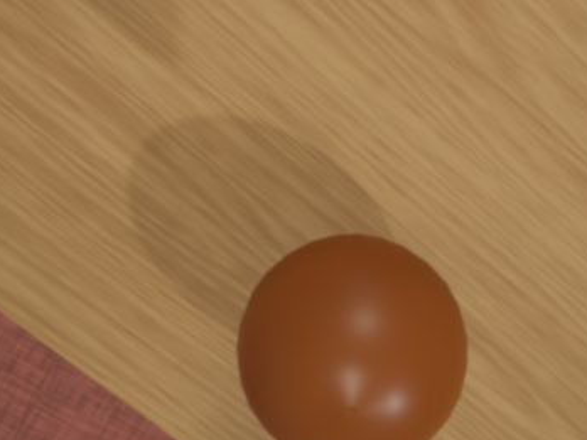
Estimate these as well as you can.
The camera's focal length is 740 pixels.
(1) Which is at a greater distance from the camera, the ball located at (x=353, y=353) or the point at (x=555, y=83)? Answer in a sentence.
Solution: It's the point at (x=555, y=83).
(2) If I'm looking through this camera, how far away is the point at (x=139, y=83)? Answer in a sentence.
Solution: It's 0.232 m away.
(3) What's the camera's distance to the point at (x=272, y=307)? Answer in a sentence.
Solution: It's 0.197 m away.
(4) I'd like the distance from the camera to the point at (x=130, y=395). Answer in a sentence.
Solution: It's about 0.266 m away.
